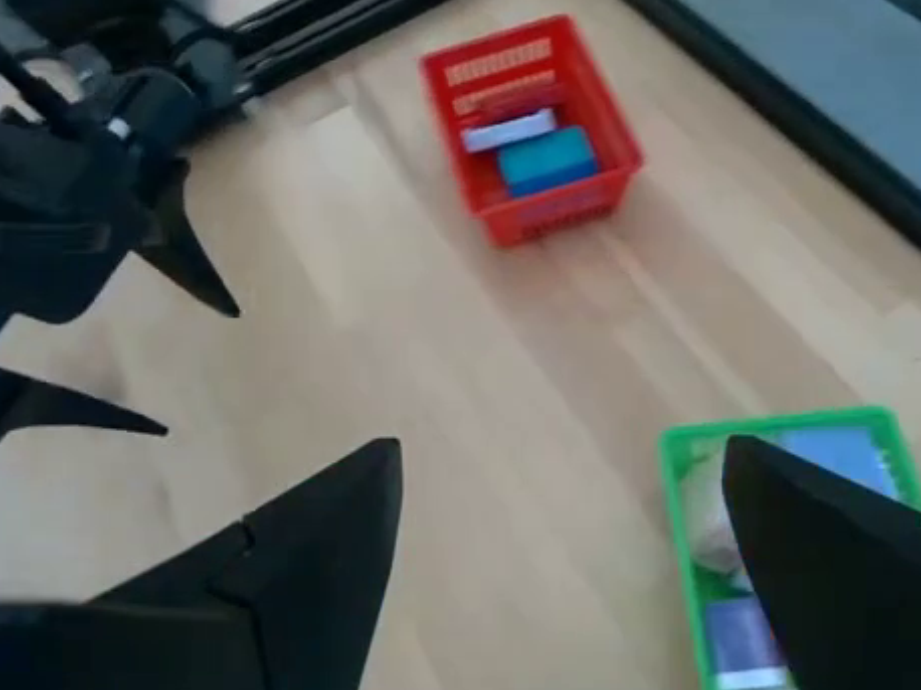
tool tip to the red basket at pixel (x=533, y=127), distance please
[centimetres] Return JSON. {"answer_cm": 38.9}
